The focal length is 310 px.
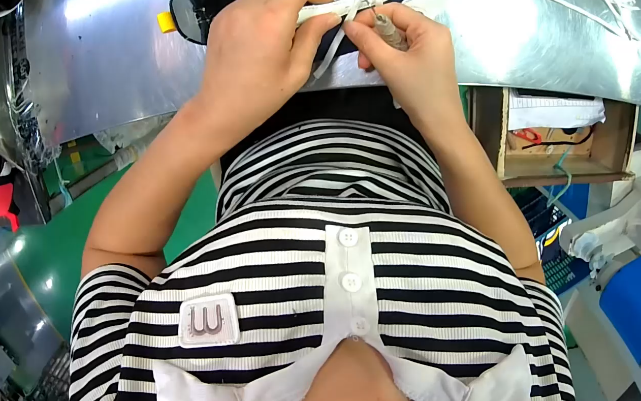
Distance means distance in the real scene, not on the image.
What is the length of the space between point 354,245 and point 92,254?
10.35 inches

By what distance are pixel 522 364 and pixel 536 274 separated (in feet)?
0.562

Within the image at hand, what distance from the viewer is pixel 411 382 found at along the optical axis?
0.480 ft

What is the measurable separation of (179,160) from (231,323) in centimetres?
12.7

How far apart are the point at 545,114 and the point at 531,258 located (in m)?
0.252

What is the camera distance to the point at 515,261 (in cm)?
26.5

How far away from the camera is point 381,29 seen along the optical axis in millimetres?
211

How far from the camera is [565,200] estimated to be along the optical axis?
0.626 meters

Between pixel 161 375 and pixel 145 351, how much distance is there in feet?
0.074

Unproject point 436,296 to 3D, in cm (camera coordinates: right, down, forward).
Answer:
(6.9, 5.7, 17.1)

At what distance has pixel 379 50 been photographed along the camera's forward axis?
0.704ft

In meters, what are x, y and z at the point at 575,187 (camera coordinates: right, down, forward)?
(0.640, -0.034, 0.590)

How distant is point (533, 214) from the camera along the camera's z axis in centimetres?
99.5

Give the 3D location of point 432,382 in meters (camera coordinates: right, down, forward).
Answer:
(0.061, 0.099, 0.141)

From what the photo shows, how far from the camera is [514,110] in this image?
38.7cm

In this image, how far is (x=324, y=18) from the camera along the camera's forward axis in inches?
8.14

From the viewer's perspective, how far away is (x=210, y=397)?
12.9 cm

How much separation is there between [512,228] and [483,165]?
2.96 inches
